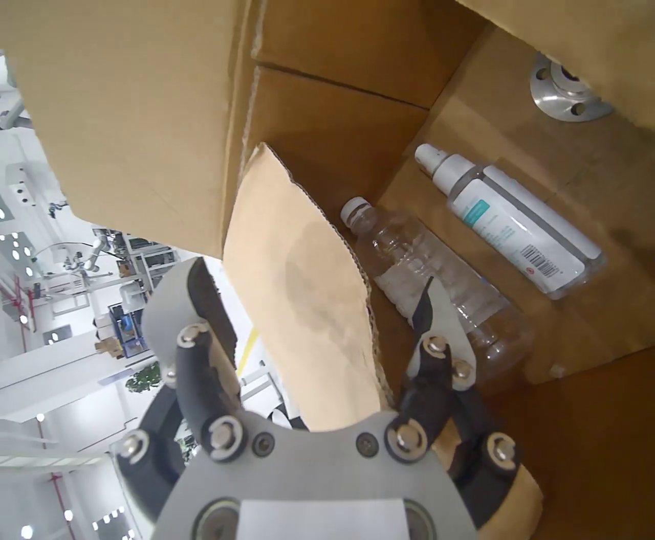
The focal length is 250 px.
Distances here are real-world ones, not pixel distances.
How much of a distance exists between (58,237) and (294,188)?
650.2 cm

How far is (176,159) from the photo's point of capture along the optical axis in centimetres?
16.1

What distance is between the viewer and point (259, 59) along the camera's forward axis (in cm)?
12.4

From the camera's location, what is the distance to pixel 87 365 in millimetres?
4347

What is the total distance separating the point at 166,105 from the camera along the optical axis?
0.14 m

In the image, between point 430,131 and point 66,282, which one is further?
point 66,282

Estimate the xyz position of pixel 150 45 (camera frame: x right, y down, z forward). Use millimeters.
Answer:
(-85, -115, 113)

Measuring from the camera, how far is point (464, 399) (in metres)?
0.08

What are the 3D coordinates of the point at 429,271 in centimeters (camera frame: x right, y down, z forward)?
(8.7, -0.1, 19.0)

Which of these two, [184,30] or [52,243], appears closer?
[184,30]

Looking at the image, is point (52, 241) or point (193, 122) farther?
point (52, 241)

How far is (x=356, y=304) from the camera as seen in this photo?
107 mm

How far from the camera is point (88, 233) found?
4395 millimetres

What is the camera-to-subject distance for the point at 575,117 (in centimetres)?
13.1

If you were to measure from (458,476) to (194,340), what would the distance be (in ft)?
0.29

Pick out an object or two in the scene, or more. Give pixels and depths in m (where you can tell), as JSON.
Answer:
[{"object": "small round metal flange", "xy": [565, 90], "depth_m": 0.130}, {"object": "clear spray bottle", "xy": [517, 225]}, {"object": "clear plastic water bottle", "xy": [398, 246]}]

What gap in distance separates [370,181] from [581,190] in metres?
0.16

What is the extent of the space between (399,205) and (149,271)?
527.9 cm
